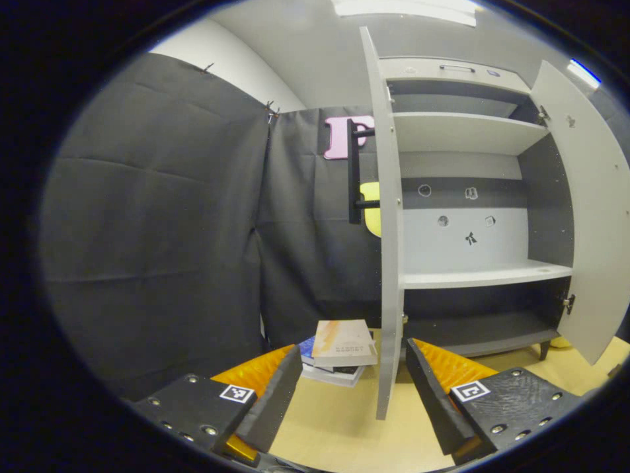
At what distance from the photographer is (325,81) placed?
197.5 centimetres

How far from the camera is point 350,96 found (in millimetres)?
2252

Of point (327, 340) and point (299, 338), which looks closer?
point (327, 340)

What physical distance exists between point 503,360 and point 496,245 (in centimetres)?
45.3

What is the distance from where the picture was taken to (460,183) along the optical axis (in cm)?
57.8

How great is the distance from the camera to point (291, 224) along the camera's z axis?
988 millimetres

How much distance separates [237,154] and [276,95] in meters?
1.593

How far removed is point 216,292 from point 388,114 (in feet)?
2.899

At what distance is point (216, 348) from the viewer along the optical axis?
2.359 ft

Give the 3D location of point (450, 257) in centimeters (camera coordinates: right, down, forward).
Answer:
(44.7, 8.0, 59.6)

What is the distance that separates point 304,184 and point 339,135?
1.207 ft

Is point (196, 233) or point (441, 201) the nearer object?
point (441, 201)

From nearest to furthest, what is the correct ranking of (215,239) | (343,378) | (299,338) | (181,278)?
(343,378), (181,278), (215,239), (299,338)

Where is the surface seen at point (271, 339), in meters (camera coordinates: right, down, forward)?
(-0.261, 0.633, 1.025)

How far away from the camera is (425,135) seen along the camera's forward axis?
20.18 inches

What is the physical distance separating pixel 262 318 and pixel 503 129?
4.443 feet

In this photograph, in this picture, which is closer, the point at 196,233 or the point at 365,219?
the point at 196,233

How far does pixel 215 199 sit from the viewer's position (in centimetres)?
83.4

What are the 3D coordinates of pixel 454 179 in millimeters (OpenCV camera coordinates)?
(470, -228, 587)

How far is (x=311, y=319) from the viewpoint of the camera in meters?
0.995

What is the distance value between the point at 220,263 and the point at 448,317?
89.4cm

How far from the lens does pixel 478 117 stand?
0.345 metres

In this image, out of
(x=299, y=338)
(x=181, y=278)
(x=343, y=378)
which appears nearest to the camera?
(x=343, y=378)
